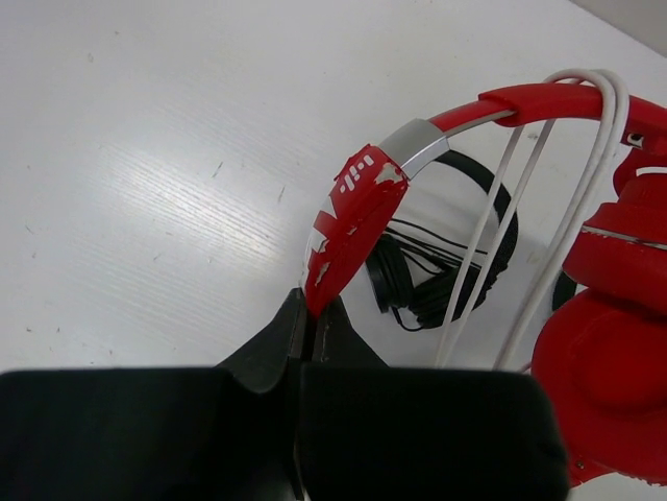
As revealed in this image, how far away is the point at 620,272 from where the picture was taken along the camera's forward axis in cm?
14.8

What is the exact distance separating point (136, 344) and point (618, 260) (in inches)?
15.07

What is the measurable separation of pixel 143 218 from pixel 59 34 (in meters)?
0.183

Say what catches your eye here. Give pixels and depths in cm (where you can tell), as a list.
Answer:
- thin white cable (599, 154)
- headband (354, 214): 11.1 cm
- red earcups (615, 344): 16.7 cm
- black headset (438, 282): 35.8 cm

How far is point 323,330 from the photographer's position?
0.341ft

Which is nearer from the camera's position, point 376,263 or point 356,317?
point 376,263

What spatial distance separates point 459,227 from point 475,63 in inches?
6.61

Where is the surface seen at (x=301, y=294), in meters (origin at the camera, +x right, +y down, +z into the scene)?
(-0.011, 0.014, 0.139)

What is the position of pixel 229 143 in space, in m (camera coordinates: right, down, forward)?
(-0.099, -0.105, 0.390)

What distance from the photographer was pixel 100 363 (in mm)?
380

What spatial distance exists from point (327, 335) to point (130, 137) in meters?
0.362

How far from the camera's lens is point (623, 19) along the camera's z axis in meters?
0.419

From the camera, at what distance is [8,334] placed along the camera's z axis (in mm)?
371

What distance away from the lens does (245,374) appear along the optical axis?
7.5 centimetres

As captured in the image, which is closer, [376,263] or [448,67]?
[376,263]

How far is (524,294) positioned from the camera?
0.422 m

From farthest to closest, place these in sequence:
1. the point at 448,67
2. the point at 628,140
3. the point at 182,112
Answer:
1. the point at 448,67
2. the point at 182,112
3. the point at 628,140

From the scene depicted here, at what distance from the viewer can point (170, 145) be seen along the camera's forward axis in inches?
15.11
